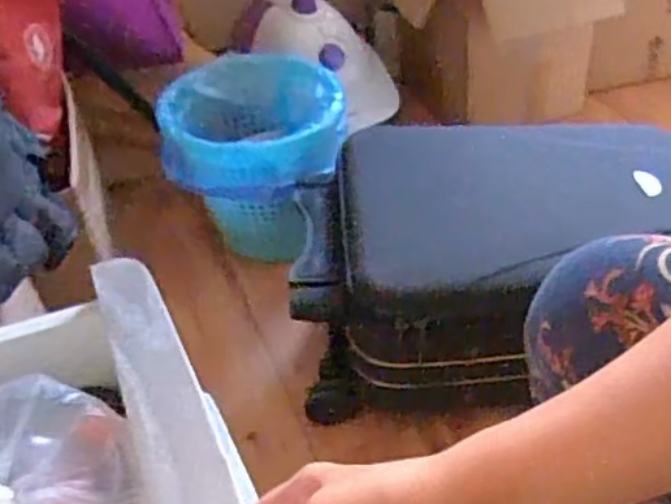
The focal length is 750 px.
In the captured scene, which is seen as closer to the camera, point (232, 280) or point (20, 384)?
point (20, 384)

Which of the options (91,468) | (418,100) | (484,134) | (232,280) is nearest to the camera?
(91,468)

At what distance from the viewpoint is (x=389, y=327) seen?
85.3 cm

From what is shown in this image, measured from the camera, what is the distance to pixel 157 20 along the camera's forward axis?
4.108ft

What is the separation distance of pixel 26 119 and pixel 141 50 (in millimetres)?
277

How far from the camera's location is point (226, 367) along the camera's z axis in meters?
1.117

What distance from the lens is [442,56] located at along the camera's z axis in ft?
4.667

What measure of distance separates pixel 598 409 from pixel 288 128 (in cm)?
92.5

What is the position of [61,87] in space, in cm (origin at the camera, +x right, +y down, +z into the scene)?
(-31.7, -19.8, 102.6)

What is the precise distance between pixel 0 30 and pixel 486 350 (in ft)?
2.157

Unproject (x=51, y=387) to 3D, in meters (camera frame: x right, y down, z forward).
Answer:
(-0.172, 0.087, 0.531)

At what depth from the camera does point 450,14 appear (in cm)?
135.2

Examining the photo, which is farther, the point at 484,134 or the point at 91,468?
the point at 484,134

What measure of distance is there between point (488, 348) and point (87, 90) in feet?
2.426

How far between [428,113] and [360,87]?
0.168m

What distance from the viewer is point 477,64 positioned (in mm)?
1433

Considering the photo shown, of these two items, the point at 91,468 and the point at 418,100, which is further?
the point at 418,100

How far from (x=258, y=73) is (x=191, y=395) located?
2.613 feet

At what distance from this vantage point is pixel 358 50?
4.528ft

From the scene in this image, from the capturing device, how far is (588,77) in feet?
4.846

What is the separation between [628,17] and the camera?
1.353m

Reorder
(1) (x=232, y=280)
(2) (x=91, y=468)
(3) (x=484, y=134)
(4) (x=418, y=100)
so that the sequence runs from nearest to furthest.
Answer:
(2) (x=91, y=468), (3) (x=484, y=134), (1) (x=232, y=280), (4) (x=418, y=100)

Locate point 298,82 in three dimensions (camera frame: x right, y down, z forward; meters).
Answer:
(-0.046, -0.260, 1.212)
